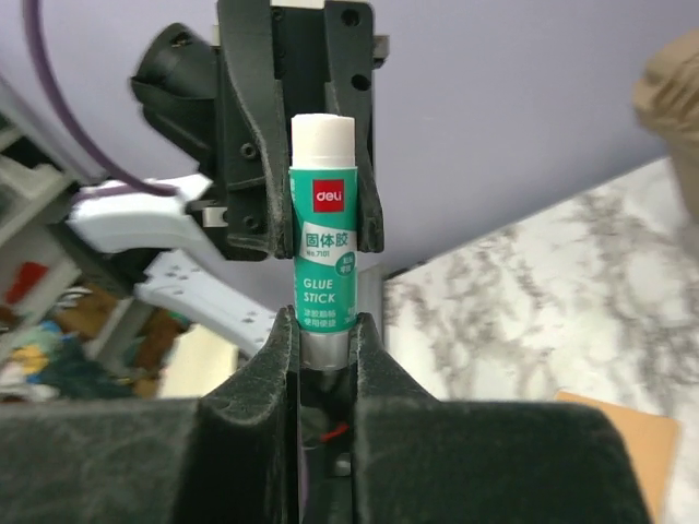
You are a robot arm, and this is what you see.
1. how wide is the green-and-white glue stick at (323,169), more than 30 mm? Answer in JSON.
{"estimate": false}
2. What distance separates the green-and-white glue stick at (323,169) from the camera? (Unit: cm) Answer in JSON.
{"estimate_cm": 11.3}
